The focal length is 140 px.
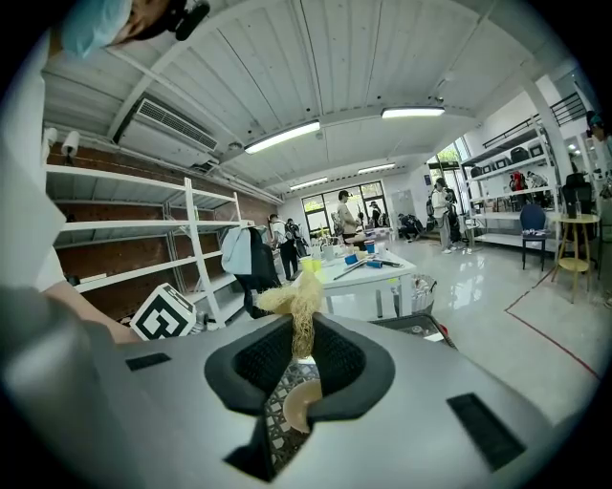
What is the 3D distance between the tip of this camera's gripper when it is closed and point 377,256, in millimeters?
860

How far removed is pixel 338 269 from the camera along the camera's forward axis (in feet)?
2.593

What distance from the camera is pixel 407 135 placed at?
8.326ft

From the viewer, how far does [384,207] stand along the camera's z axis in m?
4.280

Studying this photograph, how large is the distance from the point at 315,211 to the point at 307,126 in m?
2.851

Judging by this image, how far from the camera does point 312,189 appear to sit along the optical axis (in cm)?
446.6

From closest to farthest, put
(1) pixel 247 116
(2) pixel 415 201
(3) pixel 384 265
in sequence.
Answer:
(3) pixel 384 265, (1) pixel 247 116, (2) pixel 415 201

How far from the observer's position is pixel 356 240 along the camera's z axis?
112.6 cm

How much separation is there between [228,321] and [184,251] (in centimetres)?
121.7

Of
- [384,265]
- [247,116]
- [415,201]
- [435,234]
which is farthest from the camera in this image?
[415,201]

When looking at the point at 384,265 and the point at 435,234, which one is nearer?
the point at 384,265

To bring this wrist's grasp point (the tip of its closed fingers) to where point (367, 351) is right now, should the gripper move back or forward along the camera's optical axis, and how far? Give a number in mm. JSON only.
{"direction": "back", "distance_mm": 48}

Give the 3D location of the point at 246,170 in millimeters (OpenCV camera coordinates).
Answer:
(-1457, -1784, 3268)

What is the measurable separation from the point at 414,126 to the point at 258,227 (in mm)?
3825

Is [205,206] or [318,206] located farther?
[318,206]

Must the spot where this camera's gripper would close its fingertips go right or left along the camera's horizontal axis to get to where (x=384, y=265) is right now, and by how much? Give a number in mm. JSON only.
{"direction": "right", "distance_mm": 413}

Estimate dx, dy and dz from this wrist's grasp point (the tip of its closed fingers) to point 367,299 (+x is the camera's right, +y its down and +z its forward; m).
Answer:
(0.835, 0.707, 1.619)

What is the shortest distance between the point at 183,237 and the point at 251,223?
1358mm

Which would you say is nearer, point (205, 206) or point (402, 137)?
point (205, 206)

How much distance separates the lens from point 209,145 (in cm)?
168.9

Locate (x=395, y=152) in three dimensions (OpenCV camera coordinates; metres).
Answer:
(2.554, -2.508, 3.279)

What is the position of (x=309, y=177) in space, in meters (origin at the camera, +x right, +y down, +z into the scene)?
(0.150, -1.946, 4.143)

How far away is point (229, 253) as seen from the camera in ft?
3.326

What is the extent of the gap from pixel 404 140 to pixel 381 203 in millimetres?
2016

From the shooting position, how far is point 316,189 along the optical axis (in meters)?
4.438

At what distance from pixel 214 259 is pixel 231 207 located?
130.3 centimetres

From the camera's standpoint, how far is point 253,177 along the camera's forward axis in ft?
12.366
